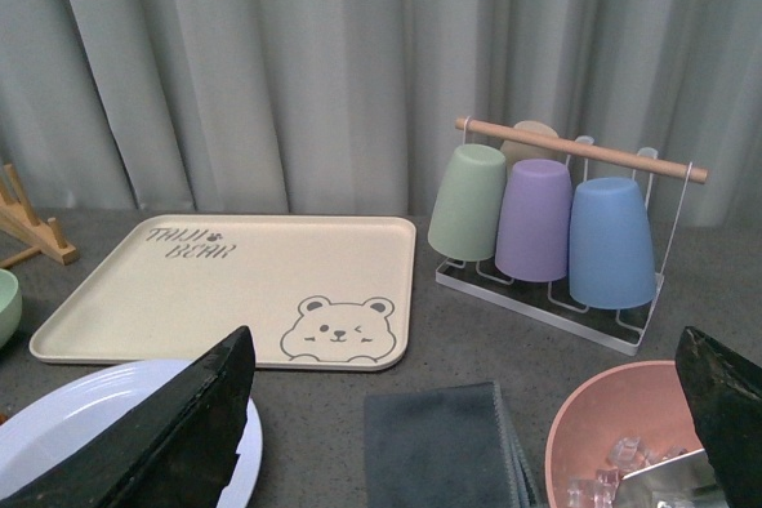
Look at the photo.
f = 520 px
fingertips—the grey cloth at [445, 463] distance?
A. 0.162 m
B. 0.330 m
Answer: B.
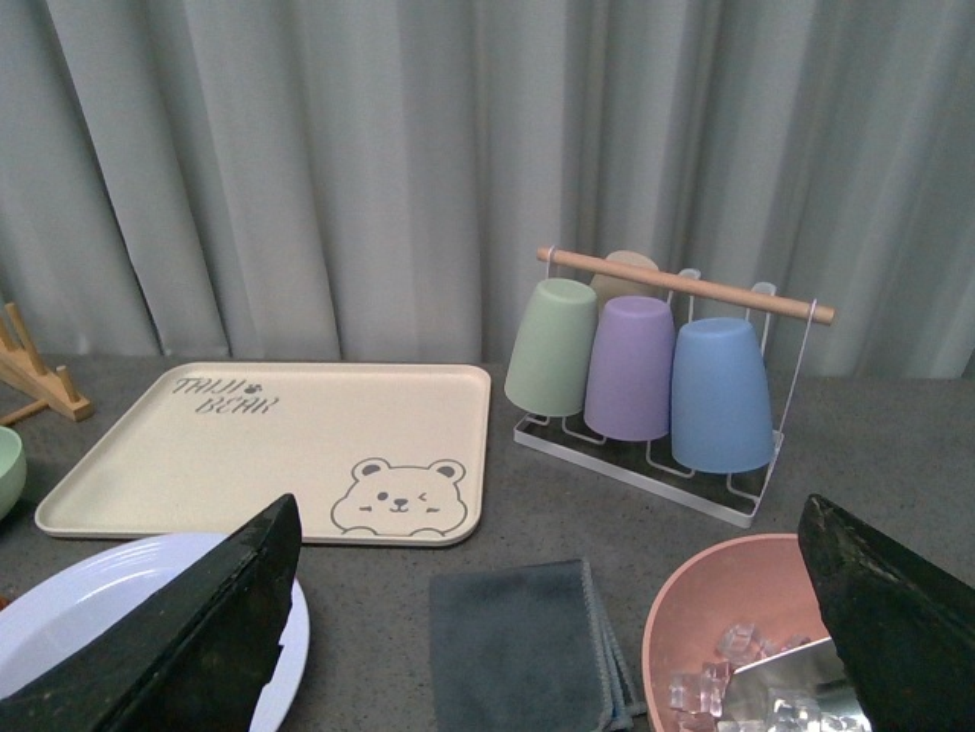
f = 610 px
fingertips—the grey cloth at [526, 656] distance?
A. 0.331 m
B. 0.669 m
Answer: A.
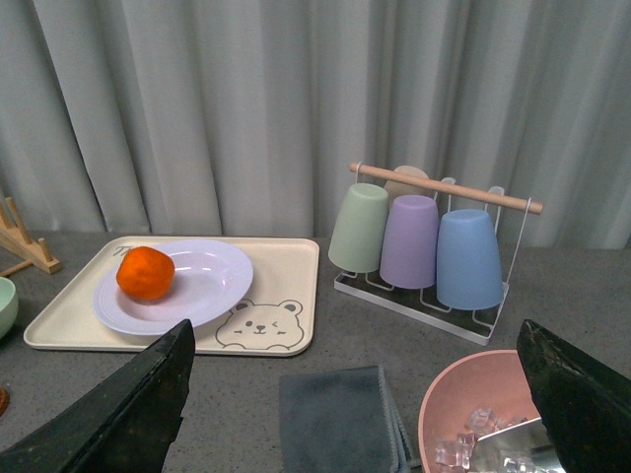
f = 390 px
fingertips—the grey cloth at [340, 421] distance?
A. 0.535 m
B. 0.213 m
C. 0.135 m
D. 0.338 m
Answer: D.
